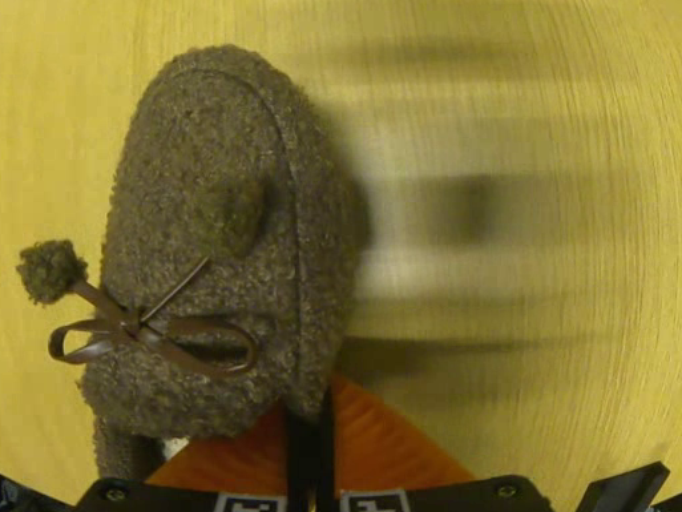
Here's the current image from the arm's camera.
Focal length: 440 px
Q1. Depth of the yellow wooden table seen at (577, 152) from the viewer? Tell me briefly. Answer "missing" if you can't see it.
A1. Maybe 0.185 metres.

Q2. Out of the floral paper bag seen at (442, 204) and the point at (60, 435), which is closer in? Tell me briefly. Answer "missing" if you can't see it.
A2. missing

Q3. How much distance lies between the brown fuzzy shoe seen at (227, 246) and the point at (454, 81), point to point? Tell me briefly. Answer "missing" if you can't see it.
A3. I'd say 0.145 metres.

